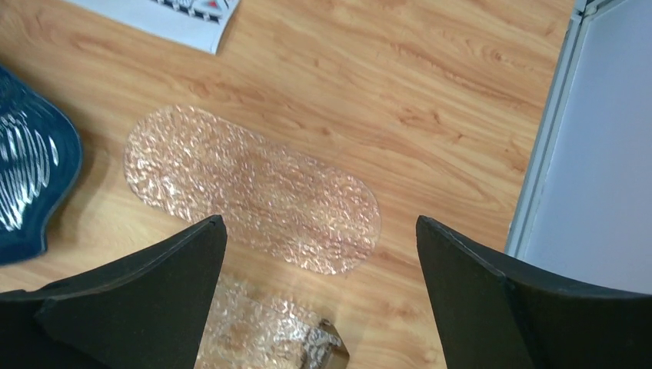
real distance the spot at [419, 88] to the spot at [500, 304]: 37.0 centimetres.
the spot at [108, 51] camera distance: 35.4 centimetres.
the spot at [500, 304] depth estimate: 7.8 centimetres.
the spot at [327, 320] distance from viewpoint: 37.0 centimetres.
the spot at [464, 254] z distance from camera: 9.6 centimetres.
